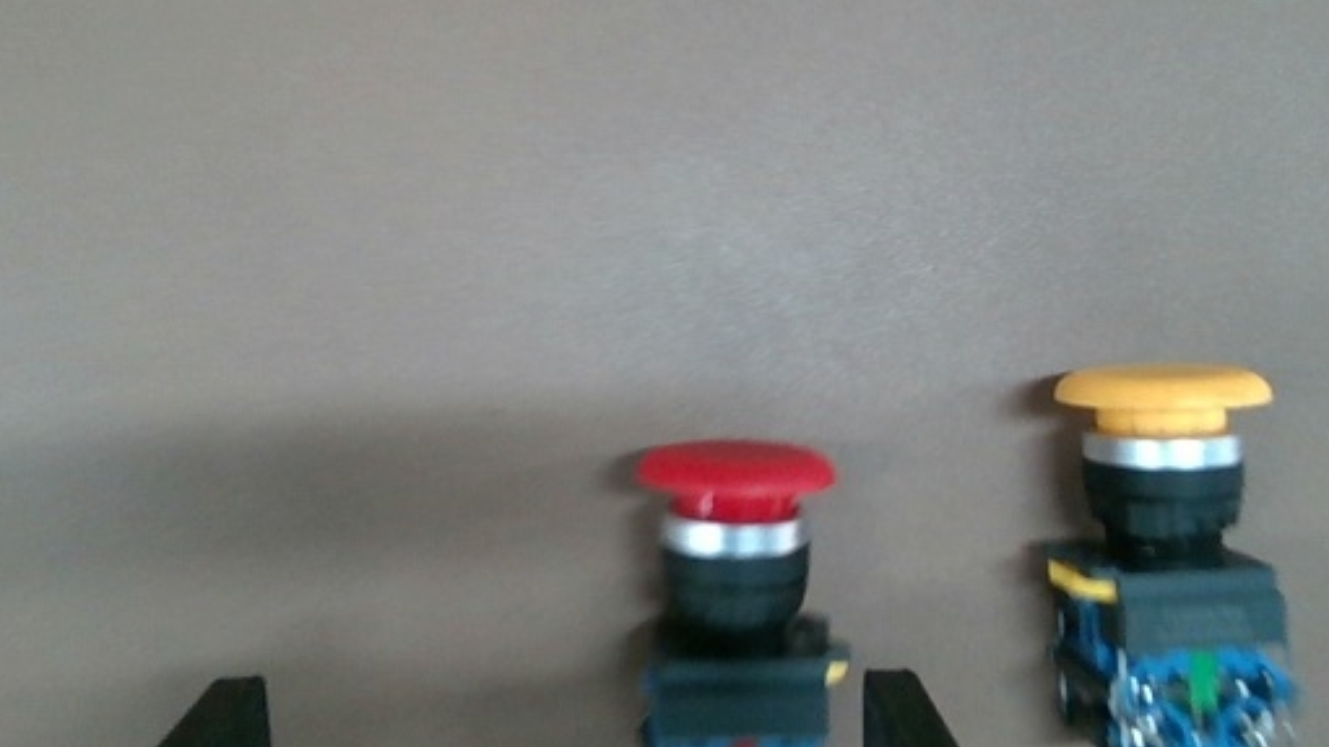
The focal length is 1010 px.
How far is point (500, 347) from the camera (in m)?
0.214
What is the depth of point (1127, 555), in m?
0.195
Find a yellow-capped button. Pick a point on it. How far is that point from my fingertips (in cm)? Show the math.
Where the fingertips would meet: pixel (566, 691), depth ≈ 16.4 cm
Yellow-capped button: pixel (1137, 399), depth ≈ 19.2 cm
Ahead = object depth - fingertip depth = 19.2 - 16.4 = 2.8 cm
Right of the fingertips ≈ 10.8 cm
Down from the fingertips ≈ -4.5 cm
Distance = √(ahead² + right² + down²) = √(2.8² + 10.8² + (-4.5)²) = 12.0 cm
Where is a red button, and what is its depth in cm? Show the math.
Location: (734, 482)
Edge pixels: (643, 481), (833, 481)
Size in pixels = 833 - 643 = 190 px
Real size ≈ 3.5 cm
Distance from the camera = focal length × real size / size in pixels = 1010 × 3.5 / 190 = 18.6 cm
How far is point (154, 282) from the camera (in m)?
0.211
